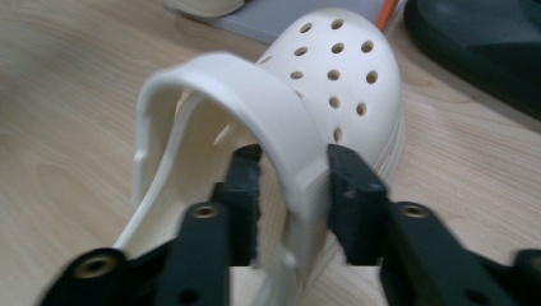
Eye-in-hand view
Of the point at (x=305, y=185) and the point at (x=14, y=182), the one sitting further away is the point at (x=14, y=182).
When the point at (x=22, y=138) and the point at (x=402, y=273) are compared by distance to the camera, the closer is the point at (x=402, y=273).
The point at (x=305, y=185) lies at a distance from the point at (x=14, y=182) of about 0.254 m.
Along the optical axis, the point at (x=533, y=106) is offset behind the point at (x=361, y=262) by 0.109 m.
Along the camera's viewing axis, the point at (x=61, y=222) is 0.198 m out.
